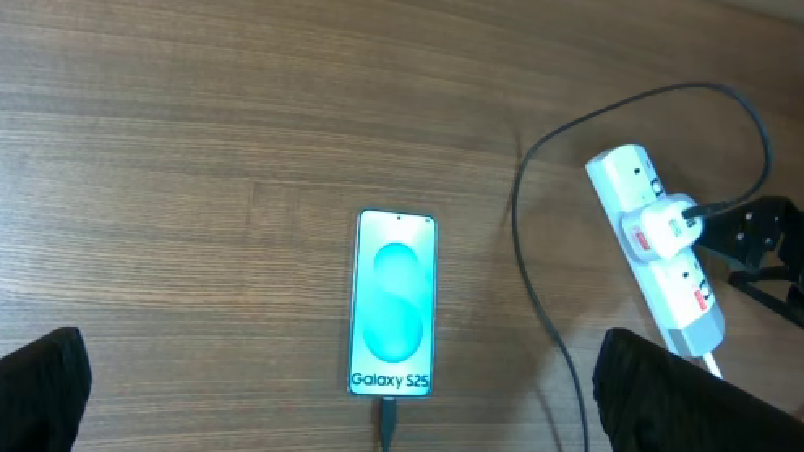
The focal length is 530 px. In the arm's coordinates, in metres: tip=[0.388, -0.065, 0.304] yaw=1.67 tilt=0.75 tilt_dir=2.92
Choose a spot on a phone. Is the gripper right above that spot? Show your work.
Phone: at (396, 248)
Spot straight below the gripper: (223, 316)
Offset right in the picture ≈ 0.135 m
Offset up in the picture ≈ 0.055 m
Picture right, in the arm's axes = (cos(yaw), sin(yaw)) = (cos(1.67), sin(1.67)) = (-0.099, 0.995)
Picture up, in the arm's axes = (-sin(yaw), cos(yaw)) = (-0.995, -0.099)
Move = offset right * picture right + offset up * picture up = 0.135 * (-0.099, 0.995) + 0.055 * (-0.995, -0.099) = (-0.068, 0.129) m
Target = tip + move = (0.388, -0.065) + (-0.068, 0.129) = (0.320, 0.064) m
Length of the move = sqrt((-0.068)^2 + 0.129^2) = 0.146 m
Lined up (within 0.02 m)? 0.146 >= 0.02, so no
